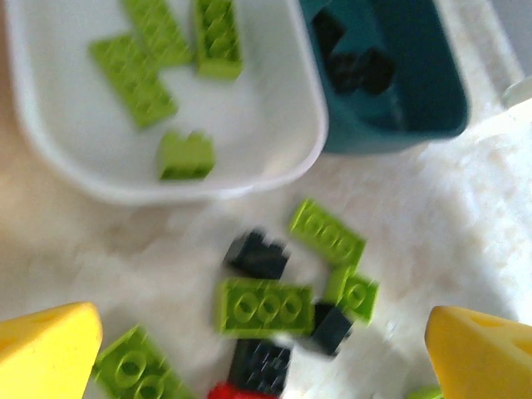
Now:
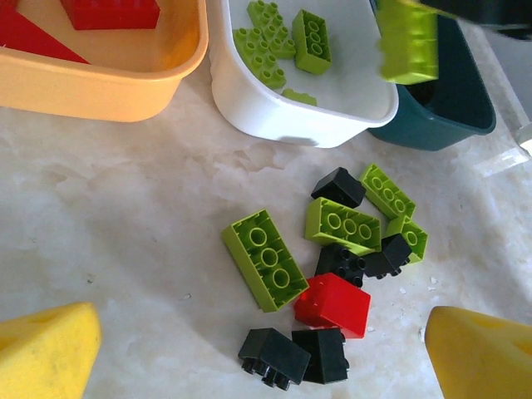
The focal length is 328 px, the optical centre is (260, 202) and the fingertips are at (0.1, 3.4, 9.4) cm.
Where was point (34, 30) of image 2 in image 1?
out of view
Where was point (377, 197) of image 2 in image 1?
[314, 244]
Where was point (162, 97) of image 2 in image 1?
out of view
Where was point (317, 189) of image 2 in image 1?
[228, 258]
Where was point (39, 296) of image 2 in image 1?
out of view
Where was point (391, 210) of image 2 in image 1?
[333, 258]
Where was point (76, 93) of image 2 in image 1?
out of view
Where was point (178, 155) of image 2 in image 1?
[17, 262]
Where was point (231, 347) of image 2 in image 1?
out of view
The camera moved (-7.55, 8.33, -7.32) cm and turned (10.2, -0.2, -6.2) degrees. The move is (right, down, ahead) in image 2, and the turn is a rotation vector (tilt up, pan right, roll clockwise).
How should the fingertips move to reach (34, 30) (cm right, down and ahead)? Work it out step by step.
In image 1: out of view, so can't triangulate
Estimated depth ≈ 18.8 cm
Right of the camera ≈ -13.1 cm
Down from the camera ≈ -10.0 cm
Offset = (right, down, depth) − fingertips = (-13.1, -10.0, 18.8) − (0.1, 3.4, 9.4) = (-13.2, -13.4, 9.4) cm
Between the fingers? no
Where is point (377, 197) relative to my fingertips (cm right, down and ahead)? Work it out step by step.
In image 1: (314, 244)
Lens distortion: small
Without the rotation = (314, 244) rotated by (-10.2, 0.2, 6.2) degrees = (309, 311)
Parallax in y = 311 − 197 = 114 px
Pixels from centre = 311 − 202 = 109 px
Depth = (focal length × move down − pixels from centre × move ahead) ÷ parallax = (328 × 8.33 − 109 × (-7.32)) ÷ 114 = (2732.24 − (-797.88)) ÷ 114 = 3530.12 ÷ 114 = 31.0 cm
Right of the camera = (x − centre x) × depth ÷ focal length = (377 − 260) × 31.0 ÷ 328 = 11.1 cm
Down from the camera = (y − centre y) × depth ÷ focal length = (197 − 202) × 31.0 ÷ 328 = -0.5 cm
Offset = (right, down, depth) − fingertips = (11.1, -0.5, 31.0) − (0.1, 3.4, 9.4) = (11.0, -3.9, 21.6) cm
Between the fingers? no
